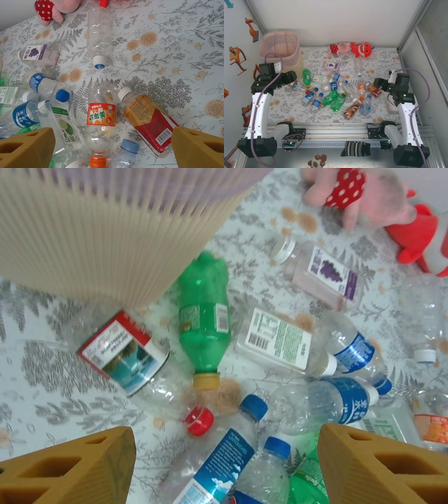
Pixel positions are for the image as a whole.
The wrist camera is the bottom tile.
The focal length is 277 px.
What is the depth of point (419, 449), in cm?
7.0
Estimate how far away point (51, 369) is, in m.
0.284
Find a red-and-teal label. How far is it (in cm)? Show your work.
Pixel: (126, 353)
Endpoints: (98, 330), (152, 377)
Apparent span = sqrt((152 - 98)^2 + (377 - 330)^2) = 72 px
Physical span: about 6.5 cm
Depth = focal length * physical span / apparent span = 277 * 6.5 / 72 = 25.0 cm
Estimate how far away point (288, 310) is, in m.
0.424
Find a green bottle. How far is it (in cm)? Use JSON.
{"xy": [202, 319], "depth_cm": 30.0}
